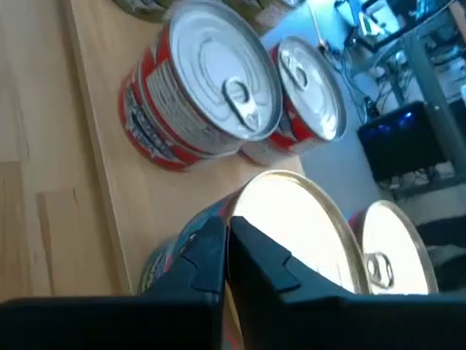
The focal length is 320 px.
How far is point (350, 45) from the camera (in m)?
2.956
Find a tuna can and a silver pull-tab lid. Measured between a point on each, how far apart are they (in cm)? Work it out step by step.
Tuna can: at (210, 83), depth ≈ 16.5 cm
Silver pull-tab lid: at (245, 107), depth ≈ 17.9 cm
Gap in the image plane ≈ 2.2 cm
Depth gap = 17.9 − 16.5 = 1.4 cm
Distance = √(gap in the image plane² + depth gap²) = √(2.2² + 1.4²) = 2.6 cm
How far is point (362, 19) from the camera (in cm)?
304.9
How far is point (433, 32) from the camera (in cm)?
249.8
